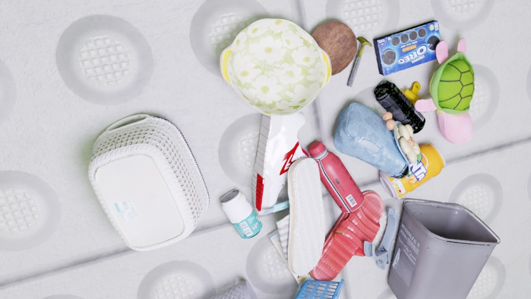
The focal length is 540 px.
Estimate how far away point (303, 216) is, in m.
1.131
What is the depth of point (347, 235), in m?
1.216
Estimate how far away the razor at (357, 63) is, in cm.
114.3
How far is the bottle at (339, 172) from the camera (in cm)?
118.9
